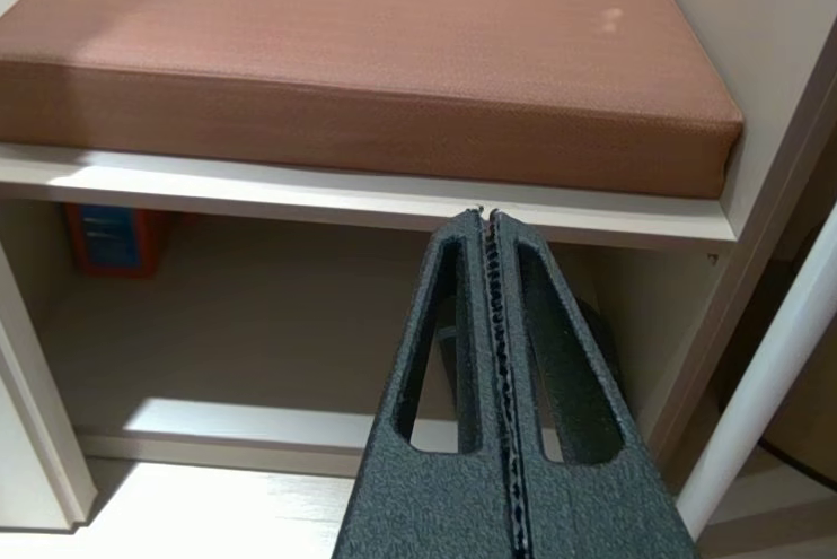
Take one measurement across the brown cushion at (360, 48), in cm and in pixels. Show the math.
Physical span ≈ 67.3 cm
Edge pixels: (0, 19), (718, 77)
Apparent span = √((718 - 0)² + (77 - 19)²) = 720 px
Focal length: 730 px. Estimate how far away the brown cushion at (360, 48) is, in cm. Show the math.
Depth = focal length × physical span / apparent span = 730 × 67.3 / 720 = 68.2 cm
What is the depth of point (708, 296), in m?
0.689
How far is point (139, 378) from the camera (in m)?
0.939
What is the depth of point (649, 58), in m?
0.699
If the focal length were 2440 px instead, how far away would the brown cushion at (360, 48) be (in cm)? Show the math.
Depth = focal length × physical span / apparent span = 2440 × 67.3 / 720 = 228.1 cm
